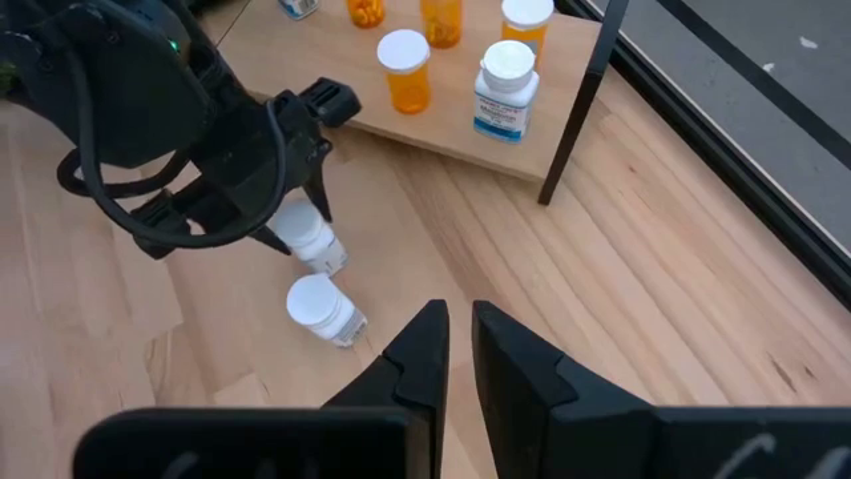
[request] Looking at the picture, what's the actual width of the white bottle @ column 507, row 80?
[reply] approx. 4.8cm
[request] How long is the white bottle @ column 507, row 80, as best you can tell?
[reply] approx. 8.5cm
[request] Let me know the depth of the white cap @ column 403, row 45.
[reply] approx. 37.5cm
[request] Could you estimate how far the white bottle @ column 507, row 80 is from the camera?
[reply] approx. 33.3cm
